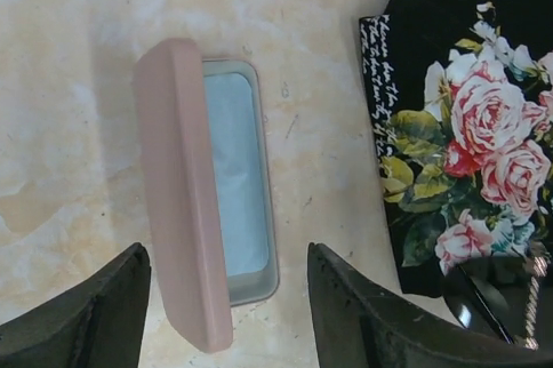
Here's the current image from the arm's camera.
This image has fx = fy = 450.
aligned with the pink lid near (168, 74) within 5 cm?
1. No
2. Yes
2
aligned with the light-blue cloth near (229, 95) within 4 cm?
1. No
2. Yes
1
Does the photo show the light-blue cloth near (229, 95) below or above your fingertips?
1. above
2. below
1
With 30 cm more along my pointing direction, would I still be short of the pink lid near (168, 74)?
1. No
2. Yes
1
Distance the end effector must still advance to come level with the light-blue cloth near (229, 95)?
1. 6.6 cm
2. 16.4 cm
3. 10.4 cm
2
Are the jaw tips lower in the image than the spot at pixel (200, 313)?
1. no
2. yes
1
